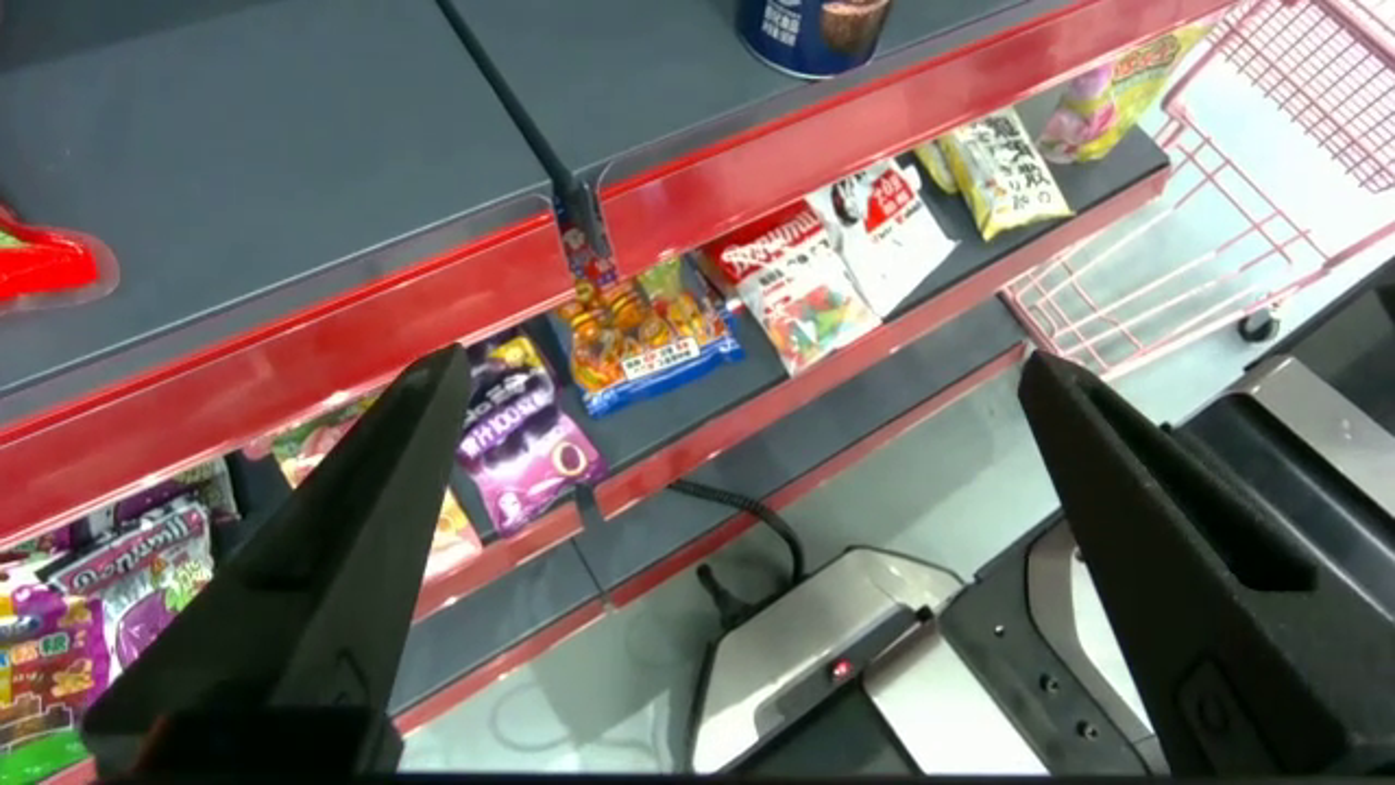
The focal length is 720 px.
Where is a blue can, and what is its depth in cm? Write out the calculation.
Position in the image: (811, 35)
Opposite edges: (744, 39), (877, 39)
Span in the image = 877 − 744 = 133 px
Physical span ≈ 5.7 cm
Depth = focal length × physical span / span in the image = 720 × 5.7 / 133 = 30.9 cm
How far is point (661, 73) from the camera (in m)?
0.302
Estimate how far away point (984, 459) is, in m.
1.363
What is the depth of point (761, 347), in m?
0.730
